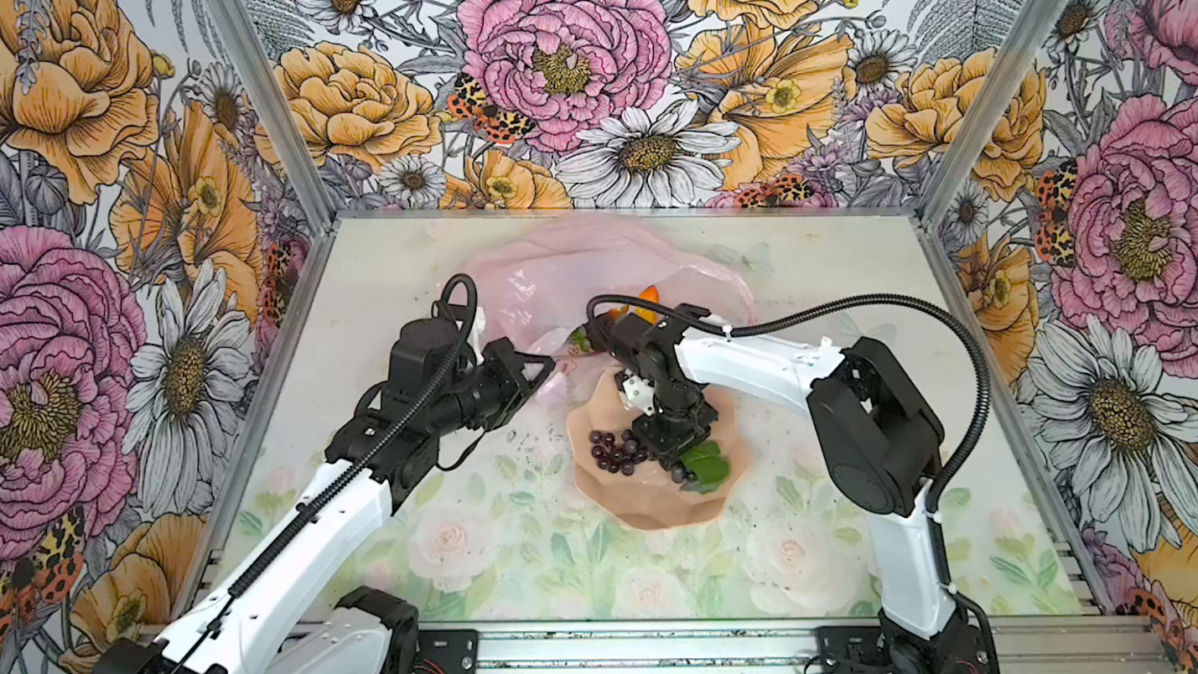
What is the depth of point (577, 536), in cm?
84.9
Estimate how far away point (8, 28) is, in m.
0.612
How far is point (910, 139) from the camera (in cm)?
116.5
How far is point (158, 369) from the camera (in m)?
0.818
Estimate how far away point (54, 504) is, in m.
0.660
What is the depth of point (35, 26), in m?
0.639
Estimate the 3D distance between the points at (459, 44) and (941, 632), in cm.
99.5
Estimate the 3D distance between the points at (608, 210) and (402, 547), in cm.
72.1
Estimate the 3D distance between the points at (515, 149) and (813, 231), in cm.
58.8
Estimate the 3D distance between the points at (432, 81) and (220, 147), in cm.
33.6
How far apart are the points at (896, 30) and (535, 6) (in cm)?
57.0
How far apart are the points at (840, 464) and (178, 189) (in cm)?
88.1
